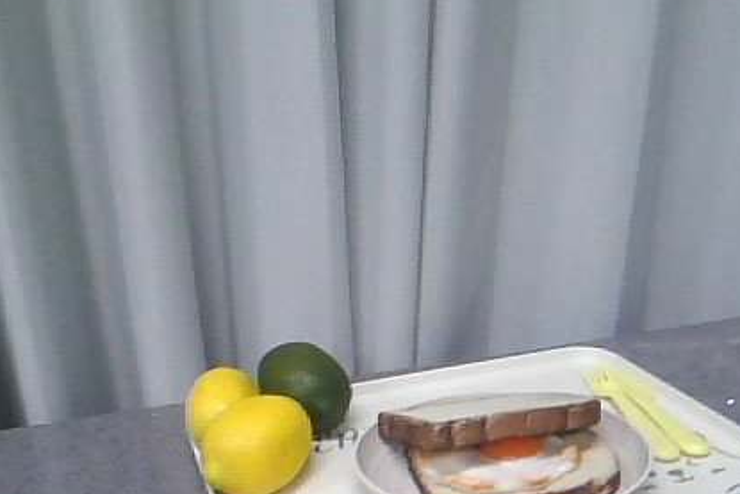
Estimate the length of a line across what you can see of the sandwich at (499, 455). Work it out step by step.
Real span ~ 13.8 cm
Opposite edges: (408, 464), (609, 446)
Apparent span = sqrt((609 - 408)**2 + (464 - 446)**2) = 202 px
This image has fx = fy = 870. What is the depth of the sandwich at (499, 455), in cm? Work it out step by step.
Depth = focal length * real span / apparent span = 870 * 13.8 / 202 = 59.4 cm
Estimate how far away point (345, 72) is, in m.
0.698
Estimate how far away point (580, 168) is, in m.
0.815
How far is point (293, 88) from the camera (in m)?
0.663
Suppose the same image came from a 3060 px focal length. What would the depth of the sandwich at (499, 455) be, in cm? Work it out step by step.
Depth = focal length * real span / apparent span = 3060 * 13.8 / 202 = 209.0 cm
